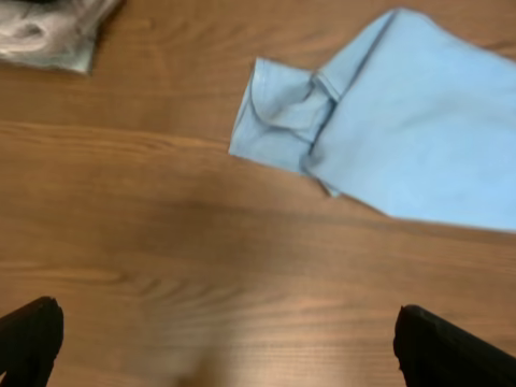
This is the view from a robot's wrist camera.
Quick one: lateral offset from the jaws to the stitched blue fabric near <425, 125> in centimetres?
19.2 cm to the right
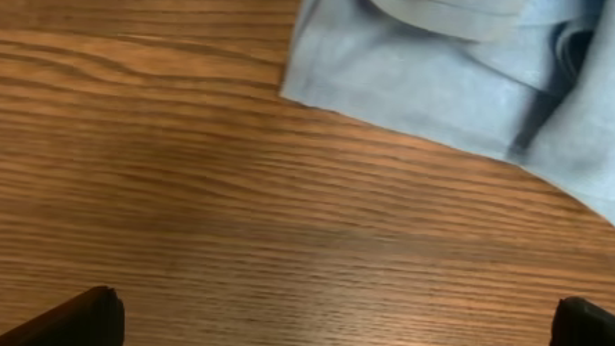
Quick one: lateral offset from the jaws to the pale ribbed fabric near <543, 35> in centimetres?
8.3 cm to the right
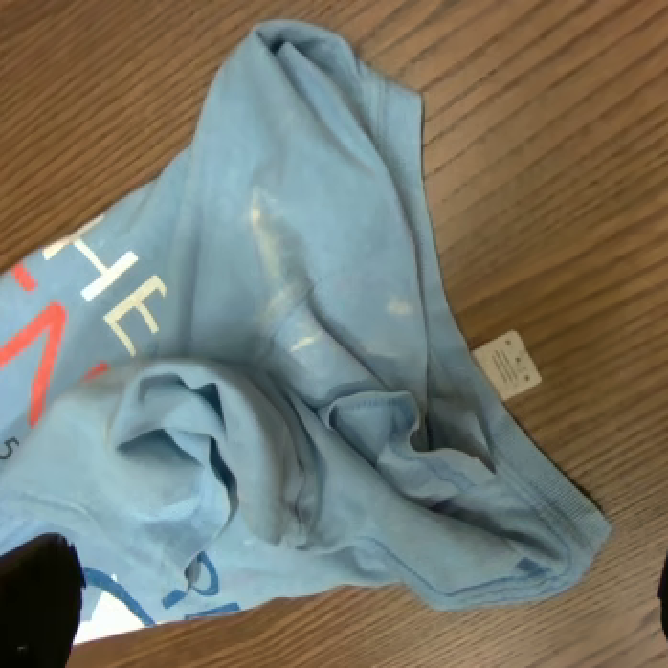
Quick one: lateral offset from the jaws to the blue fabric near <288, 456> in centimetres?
3.2 cm to the left
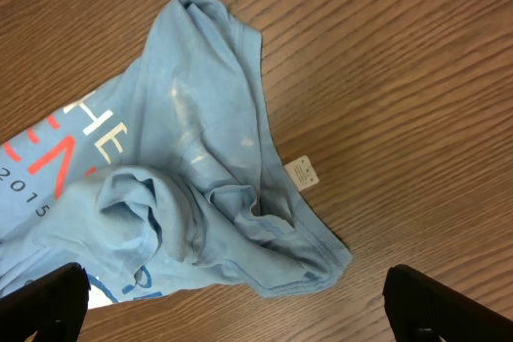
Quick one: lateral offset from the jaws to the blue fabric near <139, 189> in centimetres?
6.6 cm to the left
